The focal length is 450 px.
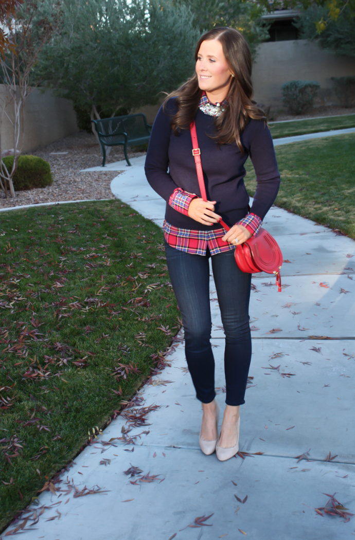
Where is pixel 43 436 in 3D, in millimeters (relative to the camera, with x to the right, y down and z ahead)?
(-700, 873, 2350)

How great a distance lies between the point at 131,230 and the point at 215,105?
428 cm

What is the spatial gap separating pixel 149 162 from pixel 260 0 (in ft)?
31.8

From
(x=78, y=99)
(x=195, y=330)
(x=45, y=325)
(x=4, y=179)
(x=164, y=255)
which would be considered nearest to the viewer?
(x=195, y=330)

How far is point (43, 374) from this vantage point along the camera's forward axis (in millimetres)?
2932

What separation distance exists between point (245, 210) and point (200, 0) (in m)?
23.9

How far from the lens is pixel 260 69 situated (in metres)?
24.8

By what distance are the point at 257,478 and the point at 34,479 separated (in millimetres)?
1023

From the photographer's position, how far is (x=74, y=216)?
7.09 metres

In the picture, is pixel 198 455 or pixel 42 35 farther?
pixel 42 35

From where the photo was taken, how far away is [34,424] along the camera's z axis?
245 centimetres

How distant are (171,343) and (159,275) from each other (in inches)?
53.9

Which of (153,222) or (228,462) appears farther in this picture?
(153,222)

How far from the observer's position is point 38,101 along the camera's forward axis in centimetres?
1739

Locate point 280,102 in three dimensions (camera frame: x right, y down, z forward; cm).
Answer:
(571, -931, 2492)

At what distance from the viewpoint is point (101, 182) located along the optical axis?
10.3m

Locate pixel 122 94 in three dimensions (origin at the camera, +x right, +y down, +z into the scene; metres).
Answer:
(-1.87, -5.93, 15.12)

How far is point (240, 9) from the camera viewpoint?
2278 cm

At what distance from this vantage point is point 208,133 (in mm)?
1952

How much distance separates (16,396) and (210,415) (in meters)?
1.24

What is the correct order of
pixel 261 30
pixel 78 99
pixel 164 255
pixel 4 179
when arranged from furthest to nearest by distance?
pixel 261 30, pixel 78 99, pixel 4 179, pixel 164 255

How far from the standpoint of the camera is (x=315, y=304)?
3.68m

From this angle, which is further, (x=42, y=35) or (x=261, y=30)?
(x=261, y=30)
